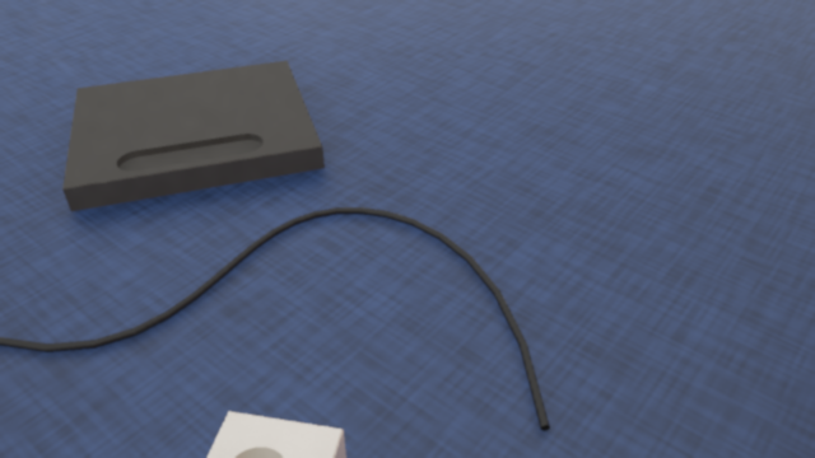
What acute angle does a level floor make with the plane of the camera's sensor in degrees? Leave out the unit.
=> 52
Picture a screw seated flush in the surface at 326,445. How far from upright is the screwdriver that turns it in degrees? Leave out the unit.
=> 0
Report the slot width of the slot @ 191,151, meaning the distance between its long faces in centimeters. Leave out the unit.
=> 2
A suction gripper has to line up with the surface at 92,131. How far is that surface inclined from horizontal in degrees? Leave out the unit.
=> 0
